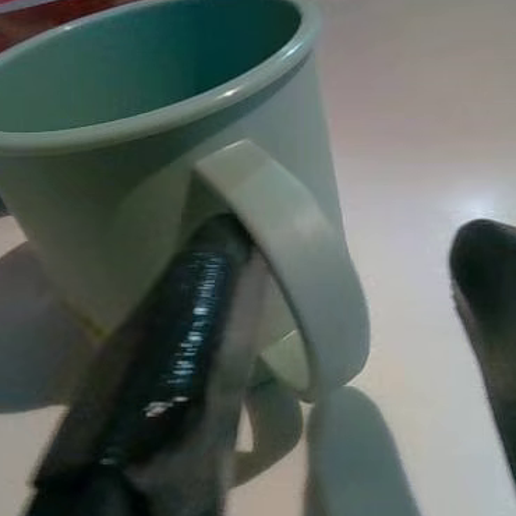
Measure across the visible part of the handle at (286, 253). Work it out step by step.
True size ~ 4.8 cm
Edge pixels: (246, 140), (334, 387)
Size in pixels = sqrt((334 - 246)**2 + (387 - 140)**2) = 262 px
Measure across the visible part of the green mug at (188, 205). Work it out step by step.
True size ~ 7.5 cm
Edge pixels: (25, 232), (335, 182)
Size in pixels = sqrt((335 - 25)**2 + (232 - 182)**2) = 314 px
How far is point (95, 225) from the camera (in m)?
0.111
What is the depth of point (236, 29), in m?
0.162
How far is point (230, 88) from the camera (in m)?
0.104
